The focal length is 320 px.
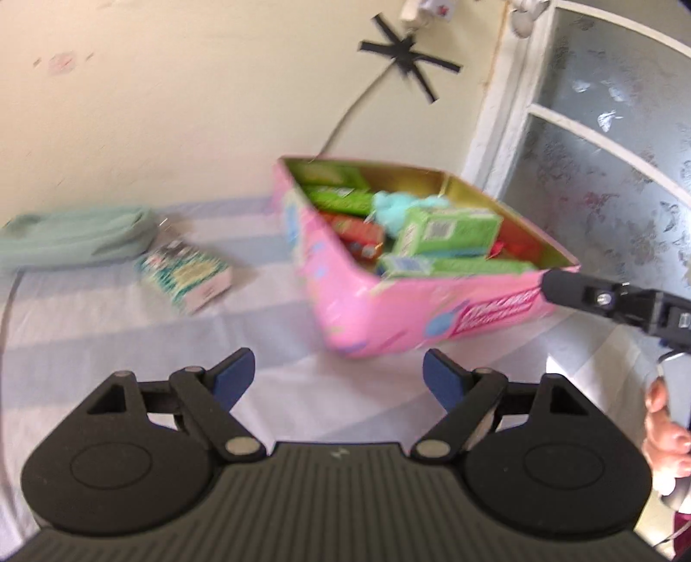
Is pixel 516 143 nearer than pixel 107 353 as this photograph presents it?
No

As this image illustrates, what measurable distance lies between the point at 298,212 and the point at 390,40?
1.094 ft

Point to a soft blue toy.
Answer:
(402, 208)

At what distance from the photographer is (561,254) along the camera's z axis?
30.8 cm

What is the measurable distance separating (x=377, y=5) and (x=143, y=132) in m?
0.363

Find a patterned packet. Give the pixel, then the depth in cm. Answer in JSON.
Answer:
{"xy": [186, 275], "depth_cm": 23.1}

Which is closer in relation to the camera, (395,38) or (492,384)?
(492,384)

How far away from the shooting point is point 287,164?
39.6 centimetres

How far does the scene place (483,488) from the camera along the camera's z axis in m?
0.046

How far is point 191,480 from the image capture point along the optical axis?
0.047 metres

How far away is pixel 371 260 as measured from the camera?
1.042 feet

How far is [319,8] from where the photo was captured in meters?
0.313

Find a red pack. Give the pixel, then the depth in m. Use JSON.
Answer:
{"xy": [359, 229], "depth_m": 0.331}

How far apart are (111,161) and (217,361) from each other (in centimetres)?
30.6

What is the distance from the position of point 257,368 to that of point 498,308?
0.660 feet

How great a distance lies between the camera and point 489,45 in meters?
0.448

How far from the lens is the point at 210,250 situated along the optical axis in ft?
0.984

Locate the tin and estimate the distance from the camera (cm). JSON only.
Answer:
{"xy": [389, 311], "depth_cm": 21.0}

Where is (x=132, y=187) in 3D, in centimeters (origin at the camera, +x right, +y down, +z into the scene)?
(-26.6, -12.0, 34.6)

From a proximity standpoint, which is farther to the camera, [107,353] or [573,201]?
[573,201]

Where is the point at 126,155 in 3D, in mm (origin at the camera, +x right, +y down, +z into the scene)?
(-263, -155, 318)

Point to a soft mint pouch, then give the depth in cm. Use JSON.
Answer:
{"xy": [78, 238], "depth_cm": 23.2}
